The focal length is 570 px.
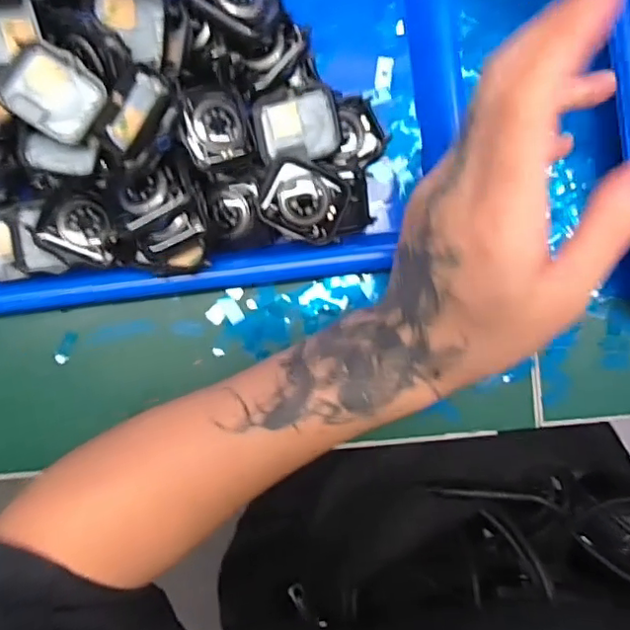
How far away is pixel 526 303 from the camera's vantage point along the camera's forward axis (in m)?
0.216

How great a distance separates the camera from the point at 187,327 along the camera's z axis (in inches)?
12.59

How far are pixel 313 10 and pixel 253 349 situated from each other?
18.4 cm

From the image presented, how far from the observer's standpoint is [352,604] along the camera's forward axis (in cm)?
40.6

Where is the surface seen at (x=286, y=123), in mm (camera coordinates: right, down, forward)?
(-15, -100, 300)

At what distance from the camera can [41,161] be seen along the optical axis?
0.920ft

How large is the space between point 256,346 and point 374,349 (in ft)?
0.306

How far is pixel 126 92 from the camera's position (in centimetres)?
28.1

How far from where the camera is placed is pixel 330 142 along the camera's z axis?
29.6cm

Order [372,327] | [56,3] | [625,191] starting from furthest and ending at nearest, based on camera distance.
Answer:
[56,3]
[372,327]
[625,191]

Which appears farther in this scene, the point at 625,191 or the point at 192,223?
the point at 192,223

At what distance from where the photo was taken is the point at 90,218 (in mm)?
286

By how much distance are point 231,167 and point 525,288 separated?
0.161 m

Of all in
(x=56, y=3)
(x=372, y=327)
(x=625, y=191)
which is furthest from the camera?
(x=56, y=3)

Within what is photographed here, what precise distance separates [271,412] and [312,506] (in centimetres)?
20.7

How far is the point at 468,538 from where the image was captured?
409 mm

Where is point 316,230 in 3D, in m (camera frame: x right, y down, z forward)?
(0.001, -0.042, 0.287)

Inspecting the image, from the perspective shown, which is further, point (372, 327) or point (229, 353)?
point (229, 353)

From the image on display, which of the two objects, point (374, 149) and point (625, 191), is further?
point (374, 149)

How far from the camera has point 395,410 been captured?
252 millimetres

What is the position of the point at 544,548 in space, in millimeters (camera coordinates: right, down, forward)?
(149, 152, 375)

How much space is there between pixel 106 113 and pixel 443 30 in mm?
173

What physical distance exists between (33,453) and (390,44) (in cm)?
30.9
